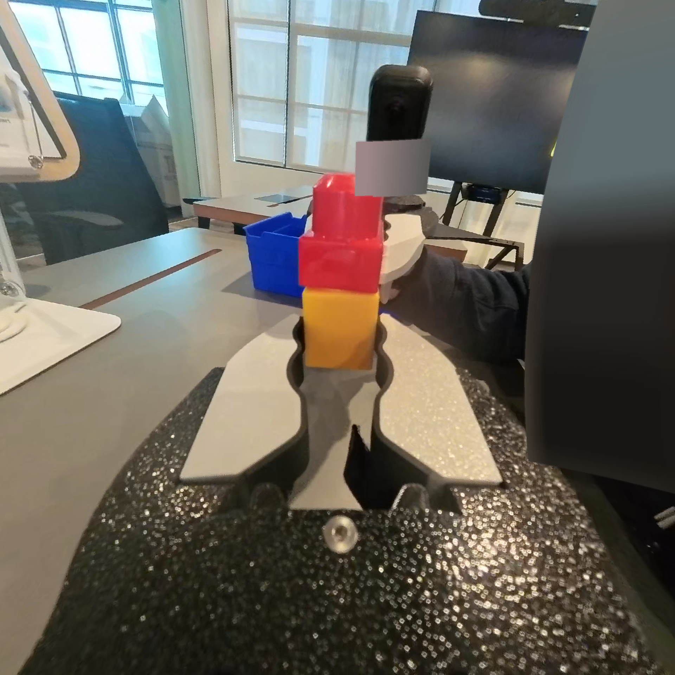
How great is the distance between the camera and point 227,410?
0.257 feet

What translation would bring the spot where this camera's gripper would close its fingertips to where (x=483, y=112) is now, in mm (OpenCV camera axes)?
(1114, -1714, 2023)

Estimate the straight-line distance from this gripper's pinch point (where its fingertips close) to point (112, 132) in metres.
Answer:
1.419

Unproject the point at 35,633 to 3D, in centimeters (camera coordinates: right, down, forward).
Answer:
(-14.2, 13.9, 13.3)

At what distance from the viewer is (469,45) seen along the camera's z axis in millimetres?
2033

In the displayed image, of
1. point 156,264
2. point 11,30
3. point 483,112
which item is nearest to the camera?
point 11,30

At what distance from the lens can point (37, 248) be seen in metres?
2.282

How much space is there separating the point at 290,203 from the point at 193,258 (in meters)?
0.543

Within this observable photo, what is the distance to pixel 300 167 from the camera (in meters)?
3.800

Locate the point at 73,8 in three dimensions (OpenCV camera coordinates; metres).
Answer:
(-3.072, -3.834, 3.298)

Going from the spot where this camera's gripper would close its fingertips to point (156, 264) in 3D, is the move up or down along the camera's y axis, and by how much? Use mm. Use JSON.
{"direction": "up", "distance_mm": 128}

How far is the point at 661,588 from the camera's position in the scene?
0.596ft

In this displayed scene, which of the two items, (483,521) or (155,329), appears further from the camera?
(155,329)

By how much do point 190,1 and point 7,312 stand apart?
4462 mm

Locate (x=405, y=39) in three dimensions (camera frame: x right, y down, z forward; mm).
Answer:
(746, -3247, 3090)

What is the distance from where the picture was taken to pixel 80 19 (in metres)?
3.339

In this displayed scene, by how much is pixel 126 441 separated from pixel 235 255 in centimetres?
49.6

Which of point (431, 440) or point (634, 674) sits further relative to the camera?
point (431, 440)

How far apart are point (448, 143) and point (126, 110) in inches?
135.84

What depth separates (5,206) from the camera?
2390 millimetres

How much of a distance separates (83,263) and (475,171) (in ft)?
8.946

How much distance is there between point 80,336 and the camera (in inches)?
12.51

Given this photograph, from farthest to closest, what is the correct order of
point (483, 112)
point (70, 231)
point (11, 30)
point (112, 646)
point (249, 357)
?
point (483, 112) → point (70, 231) → point (11, 30) → point (249, 357) → point (112, 646)

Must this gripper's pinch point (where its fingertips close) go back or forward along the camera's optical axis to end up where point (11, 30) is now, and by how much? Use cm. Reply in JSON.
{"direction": "forward", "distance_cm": 15.0}

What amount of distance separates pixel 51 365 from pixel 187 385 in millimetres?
132

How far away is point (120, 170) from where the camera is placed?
3.434 ft
